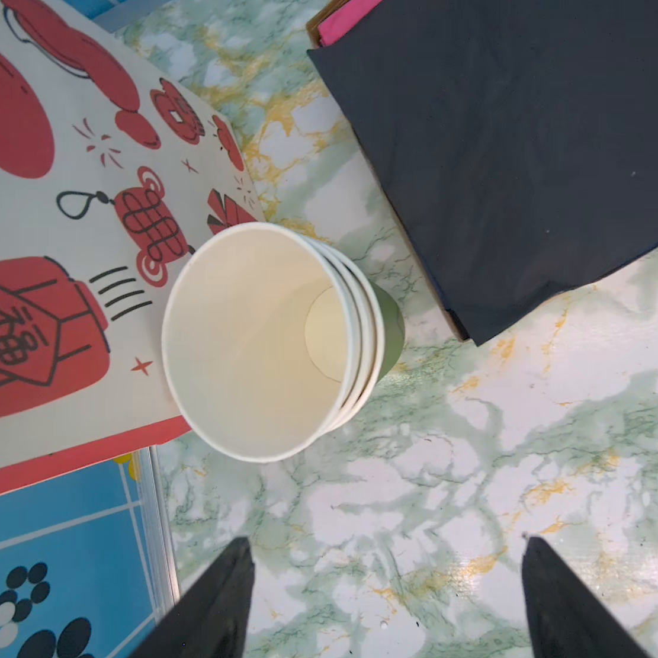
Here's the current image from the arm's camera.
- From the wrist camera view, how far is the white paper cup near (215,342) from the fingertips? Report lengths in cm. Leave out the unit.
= 13.3
